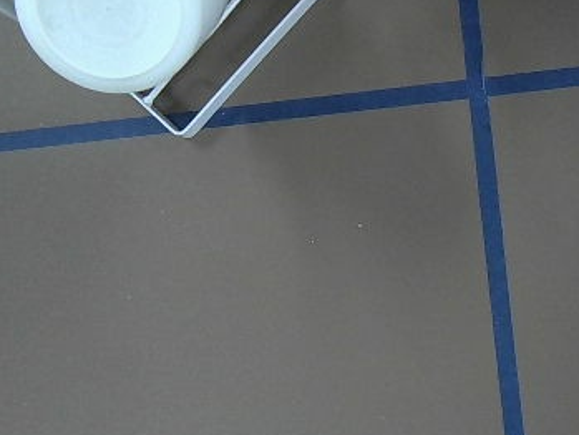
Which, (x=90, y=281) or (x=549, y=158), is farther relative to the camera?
(x=90, y=281)

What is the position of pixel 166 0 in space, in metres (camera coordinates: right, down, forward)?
(-0.040, -0.072, 0.265)

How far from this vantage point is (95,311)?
0.435 m

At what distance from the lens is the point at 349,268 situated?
0.408m

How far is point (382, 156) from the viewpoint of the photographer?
405 mm

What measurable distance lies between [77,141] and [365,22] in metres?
0.170

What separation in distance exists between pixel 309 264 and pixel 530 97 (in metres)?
0.145

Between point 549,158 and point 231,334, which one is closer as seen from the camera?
point 549,158

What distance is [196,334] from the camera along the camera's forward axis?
42.4cm

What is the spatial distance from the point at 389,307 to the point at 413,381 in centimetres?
4.1

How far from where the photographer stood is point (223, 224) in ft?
1.383

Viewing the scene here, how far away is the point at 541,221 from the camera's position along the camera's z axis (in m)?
0.387

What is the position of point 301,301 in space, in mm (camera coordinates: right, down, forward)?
(6, 45, 413)

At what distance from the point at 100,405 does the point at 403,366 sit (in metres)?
0.167

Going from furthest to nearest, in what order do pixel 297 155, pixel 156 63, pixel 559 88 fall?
pixel 297 155 → pixel 559 88 → pixel 156 63

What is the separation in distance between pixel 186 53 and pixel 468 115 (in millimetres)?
175

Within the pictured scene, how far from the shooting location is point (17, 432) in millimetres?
444

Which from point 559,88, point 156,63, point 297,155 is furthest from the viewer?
point 297,155

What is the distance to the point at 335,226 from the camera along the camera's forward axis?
16.11 inches

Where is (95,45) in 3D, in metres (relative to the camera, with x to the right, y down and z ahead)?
(-0.065, -0.058, 0.271)

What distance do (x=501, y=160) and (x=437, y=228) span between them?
0.160 ft

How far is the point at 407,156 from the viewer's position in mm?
402
